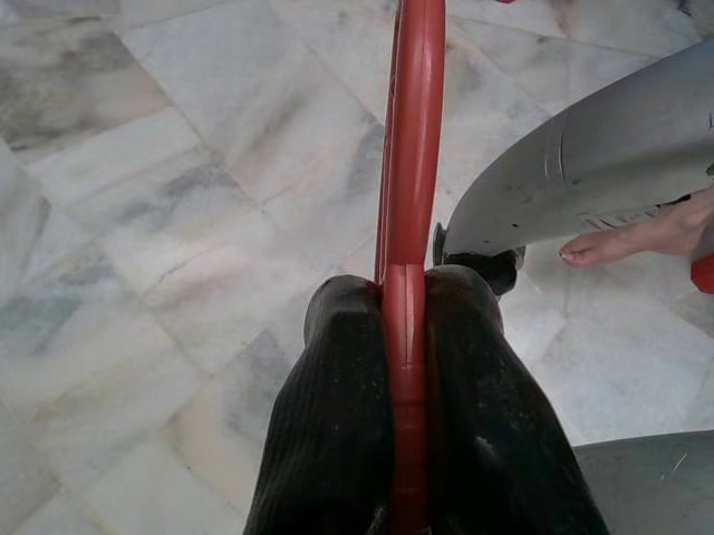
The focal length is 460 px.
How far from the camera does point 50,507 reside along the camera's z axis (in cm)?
70.1

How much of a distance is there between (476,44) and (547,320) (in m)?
0.67

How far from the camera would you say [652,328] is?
0.89 meters

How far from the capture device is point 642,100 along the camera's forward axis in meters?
0.25

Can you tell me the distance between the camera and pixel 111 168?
2.882ft

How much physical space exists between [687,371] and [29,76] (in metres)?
1.46

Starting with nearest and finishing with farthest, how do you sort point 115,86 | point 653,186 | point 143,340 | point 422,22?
point 422,22
point 653,186
point 143,340
point 115,86

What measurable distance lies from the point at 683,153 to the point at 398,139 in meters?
0.23

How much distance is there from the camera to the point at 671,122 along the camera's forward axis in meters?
0.24

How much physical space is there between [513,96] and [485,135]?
0.13 meters

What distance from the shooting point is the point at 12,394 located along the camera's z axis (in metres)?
0.74

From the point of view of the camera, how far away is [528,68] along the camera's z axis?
3.474ft

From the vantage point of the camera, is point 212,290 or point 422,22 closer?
point 422,22

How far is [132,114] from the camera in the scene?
0.92 meters

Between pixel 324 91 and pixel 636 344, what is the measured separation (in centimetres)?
81.5

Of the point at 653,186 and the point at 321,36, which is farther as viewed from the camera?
the point at 321,36

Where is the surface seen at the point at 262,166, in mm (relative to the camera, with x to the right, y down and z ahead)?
(-200, -207, 897)

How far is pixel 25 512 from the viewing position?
27.46 inches

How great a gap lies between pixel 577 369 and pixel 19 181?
1.13m

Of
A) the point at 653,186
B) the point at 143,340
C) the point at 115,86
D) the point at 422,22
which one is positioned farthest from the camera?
the point at 115,86

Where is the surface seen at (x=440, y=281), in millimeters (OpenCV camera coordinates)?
(13, 2, 79)

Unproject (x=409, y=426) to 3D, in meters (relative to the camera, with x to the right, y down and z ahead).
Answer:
(0.007, 0.024, 0.069)

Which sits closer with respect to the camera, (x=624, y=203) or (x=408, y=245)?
(x=408, y=245)
